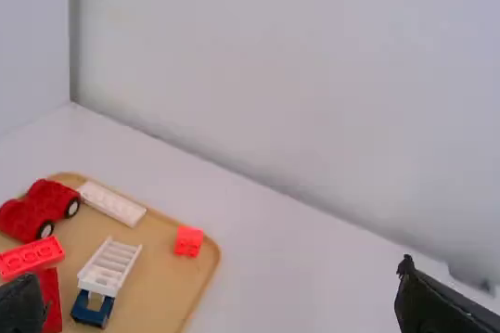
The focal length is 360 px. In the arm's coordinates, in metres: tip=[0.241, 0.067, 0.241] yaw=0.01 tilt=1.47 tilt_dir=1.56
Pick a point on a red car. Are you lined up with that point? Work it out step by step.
Red car: pixel (38, 210)
Going straight down, the gripper lands: below the image
Gap right in the image ≈ -0.164 m
Gap up in the image ≈ 0.269 m
Image right, in the arm's axes = (cos(yaw), sin(yaw)) = (cos(0.01), sin(0.01)) = (1.000, 0.010)
Image up, in the arm's axes = (-sin(yaw), cos(yaw)) = (-0.010, 1.000)
Move = gap right * image right + gap up * image up = -0.164 * (1.000, 0.010) + 0.269 * (-0.010, 1.000) = (-0.167, 0.267) m
Target = tip + move = (0.241, 0.067) + (-0.167, 0.267) = (0.074, 0.334) m
Length of the move = sqrt((-0.167)^2 + 0.267^2) = 0.315 m
Lined up (within 0.02 m)? 0.315 >= 0.02, so no
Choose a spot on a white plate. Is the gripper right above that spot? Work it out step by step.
White plate: pixel (111, 202)
Going straight down, the gripper lands: below the image
Gap right in the image ≈ -0.090 m
Gap up in the image ≈ 0.321 m
Image right, in the arm's axes = (cos(yaw), sin(yaw)) = (cos(0.01), sin(0.01)) = (1.000, 0.010)
Image up, in the arm's axes = (-sin(yaw), cos(yaw)) = (-0.010, 1.000)
Move = gap right * image right + gap up * image up = -0.090 * (1.000, 0.010) + 0.321 * (-0.010, 1.000) = (-0.093, 0.320) m
Target = tip + move = (0.241, 0.067) + (-0.093, 0.320) = (0.148, 0.387) m
Length of the move = sqrt((-0.093)^2 + 0.320^2) = 0.333 m
Lined up (within 0.02 m)? 0.333 >= 0.02, so no
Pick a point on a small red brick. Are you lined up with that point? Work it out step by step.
Small red brick: pixel (188, 242)
Going straight down, the gripper lands: below the image
Gap right in the image ≈ 0.019 m
Gap up in the image ≈ 0.260 m
Image right, in the arm's axes = (cos(yaw), sin(yaw)) = (cos(0.01), sin(0.01)) = (1.000, 0.010)
Image up, in the arm's axes = (-sin(yaw), cos(yaw)) = (-0.010, 1.000)
Move = gap right * image right + gap up * image up = 0.019 * (1.000, 0.010) + 0.260 * (-0.010, 1.000) = (0.016, 0.260) m
Target = tip + move = (0.241, 0.067) + (0.016, 0.260) = (0.257, 0.327) m
Length of the move = sqrt(0.016^2 + 0.260^2) = 0.260 m
Lined up (within 0.02 m)? 0.260 >= 0.02, so no
